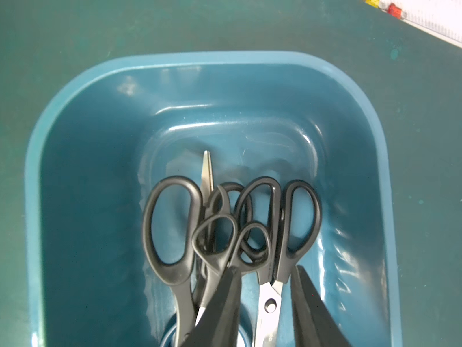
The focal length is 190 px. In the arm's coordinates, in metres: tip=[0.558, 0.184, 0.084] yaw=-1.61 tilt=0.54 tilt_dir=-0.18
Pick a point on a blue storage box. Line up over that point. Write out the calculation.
Blue storage box: at (283, 118)
Spot straight below the gripper: (257, 253)
Offset right in the image ≈ 0.020 m
Offset up in the image ≈ 0.096 m
Image right, in the arm's axes = (cos(yaw), sin(yaw)) = (cos(-1.61), sin(-1.61)) = (-0.039, -0.999)
Image up, in the arm's axes = (-sin(yaw), cos(yaw)) = (0.999, -0.039)
Move = offset right · image right + offset up · image up = 0.020 · (-0.039, -0.999) + 0.096 · (0.999, -0.039) = (0.095, -0.024) m
Goal = tip + move = (0.558, 0.184) + (0.095, -0.024) = (0.653, 0.160) m
Length of the move = √(0.095² + (-0.024)²) = 0.098 m
Lined up before moving (within 0.02 m)? 0.098 ≥ 0.02, so no
